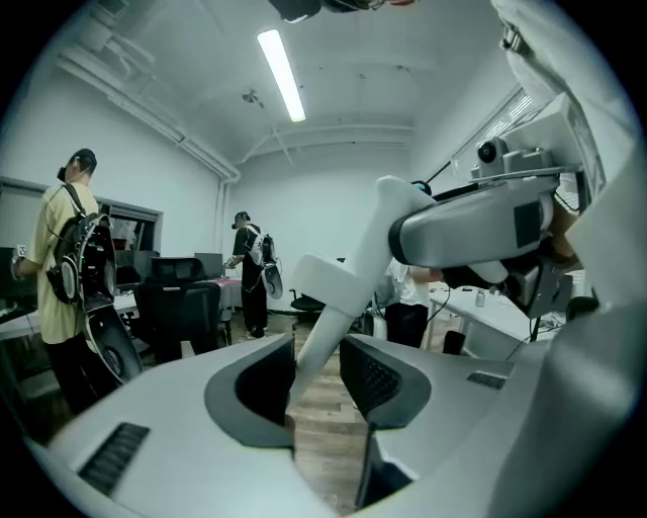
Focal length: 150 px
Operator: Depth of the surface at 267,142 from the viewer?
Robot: 257 cm
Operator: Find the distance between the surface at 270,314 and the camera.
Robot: 293 cm
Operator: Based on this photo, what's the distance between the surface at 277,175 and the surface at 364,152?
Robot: 186 cm
